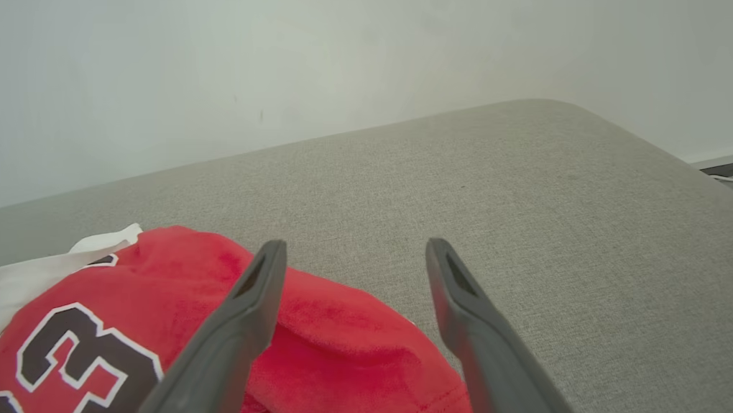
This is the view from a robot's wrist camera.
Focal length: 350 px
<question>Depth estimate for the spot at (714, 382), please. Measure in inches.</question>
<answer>6.3 inches</answer>
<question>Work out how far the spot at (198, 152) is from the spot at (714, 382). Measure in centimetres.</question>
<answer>68.8 centimetres</answer>
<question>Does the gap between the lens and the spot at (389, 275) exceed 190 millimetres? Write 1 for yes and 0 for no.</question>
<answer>1</answer>
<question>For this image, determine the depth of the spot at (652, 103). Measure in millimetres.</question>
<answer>668 millimetres</answer>
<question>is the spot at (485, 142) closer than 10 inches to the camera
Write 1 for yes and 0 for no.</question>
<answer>0</answer>
